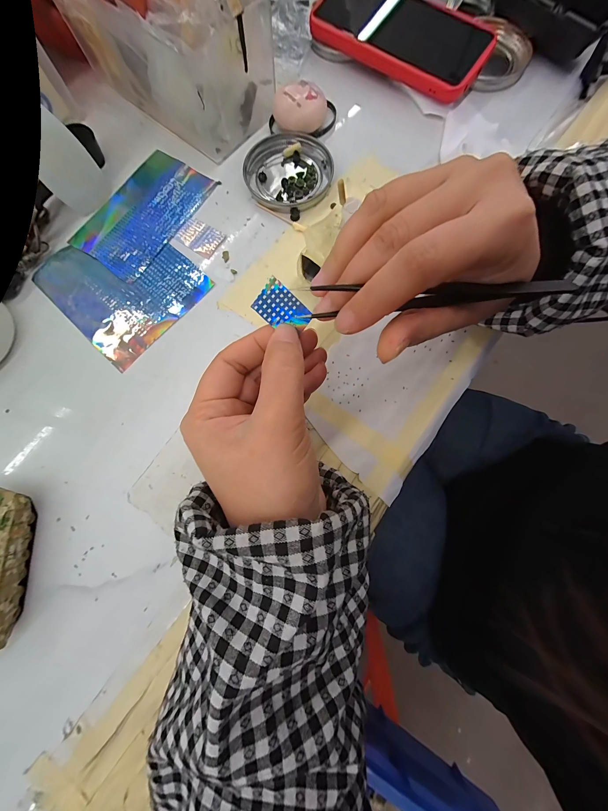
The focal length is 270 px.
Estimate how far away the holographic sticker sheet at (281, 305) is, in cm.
14.6
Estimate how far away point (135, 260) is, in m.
0.237
